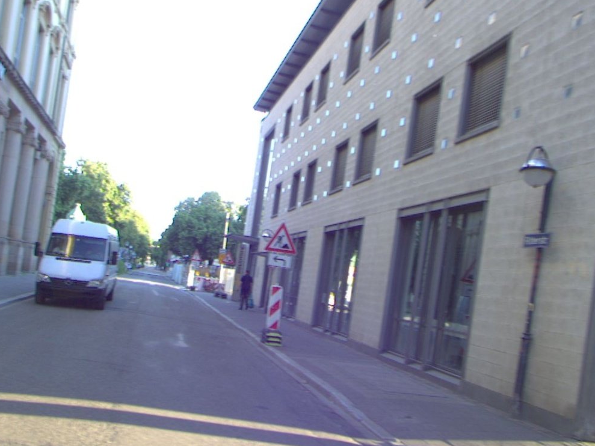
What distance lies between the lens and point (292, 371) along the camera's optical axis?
1119 cm

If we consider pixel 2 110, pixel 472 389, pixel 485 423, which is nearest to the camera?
pixel 485 423

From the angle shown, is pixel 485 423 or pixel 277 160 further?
pixel 277 160

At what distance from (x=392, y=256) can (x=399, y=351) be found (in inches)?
85.4

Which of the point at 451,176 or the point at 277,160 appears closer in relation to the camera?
the point at 451,176

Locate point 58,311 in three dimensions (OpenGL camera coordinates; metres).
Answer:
(-6.23, -2.22, -14.91)

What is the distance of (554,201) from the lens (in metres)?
8.80

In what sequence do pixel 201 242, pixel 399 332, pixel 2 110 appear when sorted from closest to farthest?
pixel 399 332
pixel 2 110
pixel 201 242

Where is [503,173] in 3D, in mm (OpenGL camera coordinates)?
(3360, 754, -10127)

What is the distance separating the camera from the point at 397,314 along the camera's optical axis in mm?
13822

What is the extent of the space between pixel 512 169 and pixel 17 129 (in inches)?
772

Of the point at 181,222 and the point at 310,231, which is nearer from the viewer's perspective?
the point at 310,231

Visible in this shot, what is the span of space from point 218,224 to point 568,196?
238 feet

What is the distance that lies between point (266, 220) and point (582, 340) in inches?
929

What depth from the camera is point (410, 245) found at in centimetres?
1406

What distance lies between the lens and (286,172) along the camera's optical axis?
27.7m

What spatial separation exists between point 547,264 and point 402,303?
5.44 meters

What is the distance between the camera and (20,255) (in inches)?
999

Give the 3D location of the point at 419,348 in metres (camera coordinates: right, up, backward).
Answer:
(2.52, -2.53, -12.41)

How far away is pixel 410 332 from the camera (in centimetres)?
1403

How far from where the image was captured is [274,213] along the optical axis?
96.3 ft

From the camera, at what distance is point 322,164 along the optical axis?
21.6m

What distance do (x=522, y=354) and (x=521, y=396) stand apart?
2.02 feet
